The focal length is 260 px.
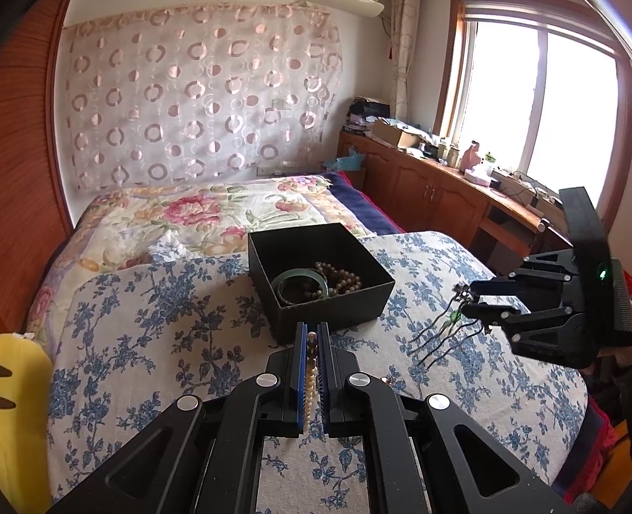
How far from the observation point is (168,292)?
0.275 meters

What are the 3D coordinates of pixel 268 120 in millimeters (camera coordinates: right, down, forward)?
(-379, -1115, 1845)

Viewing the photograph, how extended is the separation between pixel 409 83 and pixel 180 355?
2.441m

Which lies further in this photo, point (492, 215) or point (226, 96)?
point (226, 96)

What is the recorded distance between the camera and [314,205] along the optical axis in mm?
1217

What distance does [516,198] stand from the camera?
3.918 feet

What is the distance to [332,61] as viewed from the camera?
1.708 meters

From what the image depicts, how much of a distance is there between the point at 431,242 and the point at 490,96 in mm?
1788

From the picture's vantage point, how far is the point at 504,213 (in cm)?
111.0

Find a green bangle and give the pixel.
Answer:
(299, 286)

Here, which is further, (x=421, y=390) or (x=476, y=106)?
(x=476, y=106)

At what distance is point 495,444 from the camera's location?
1.62 inches

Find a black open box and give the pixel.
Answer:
(333, 312)

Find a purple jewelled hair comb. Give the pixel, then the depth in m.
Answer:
(462,295), 0.232 m

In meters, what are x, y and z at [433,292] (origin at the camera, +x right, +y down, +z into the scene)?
(0.172, 0.050, 0.343)

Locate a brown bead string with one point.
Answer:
(346, 277)

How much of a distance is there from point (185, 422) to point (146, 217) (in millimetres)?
1175

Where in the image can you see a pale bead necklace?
(311,383)

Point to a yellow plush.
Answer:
(10, 420)

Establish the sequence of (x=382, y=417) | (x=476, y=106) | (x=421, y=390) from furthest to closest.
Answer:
1. (x=476, y=106)
2. (x=421, y=390)
3. (x=382, y=417)

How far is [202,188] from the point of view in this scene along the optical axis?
1.204 metres

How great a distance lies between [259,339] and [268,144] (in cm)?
203.0

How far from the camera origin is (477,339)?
27.5 cm
